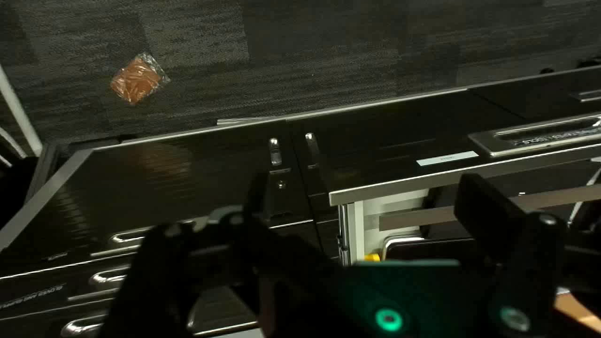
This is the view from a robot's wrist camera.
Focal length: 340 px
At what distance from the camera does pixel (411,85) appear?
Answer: It's 54.8 inches away.
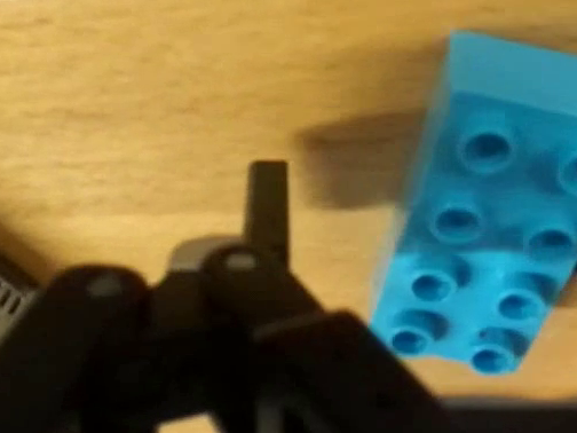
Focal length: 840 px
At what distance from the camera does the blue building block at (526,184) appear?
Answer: It's 5.8 inches away.
